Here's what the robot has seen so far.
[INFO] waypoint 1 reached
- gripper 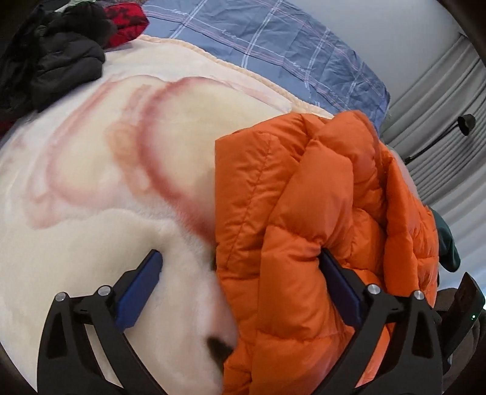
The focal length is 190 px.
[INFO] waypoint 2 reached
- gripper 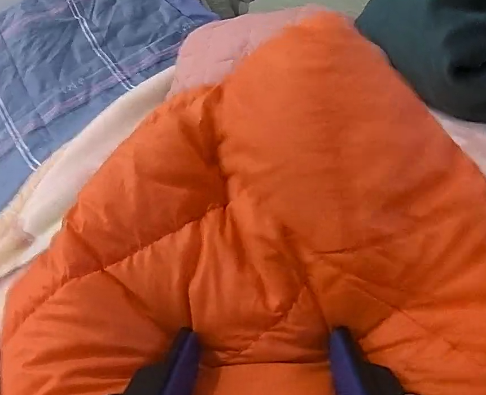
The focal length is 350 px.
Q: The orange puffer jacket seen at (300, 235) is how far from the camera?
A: The orange puffer jacket seen at (300, 235) is at a depth of 114 mm.
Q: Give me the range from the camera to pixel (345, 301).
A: From where the picture was taken, pixel (345, 301) is about 106 mm away.
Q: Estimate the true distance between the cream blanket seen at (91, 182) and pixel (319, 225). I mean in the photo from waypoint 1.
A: The distance from the cream blanket seen at (91, 182) to pixel (319, 225) is 141 mm.
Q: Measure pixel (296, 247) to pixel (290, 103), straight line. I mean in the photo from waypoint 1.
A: As the crow flies, pixel (296, 247) to pixel (290, 103) is 479 mm.
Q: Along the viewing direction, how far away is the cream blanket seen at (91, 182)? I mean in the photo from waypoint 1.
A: The distance between the lens and the cream blanket seen at (91, 182) is 97 mm.
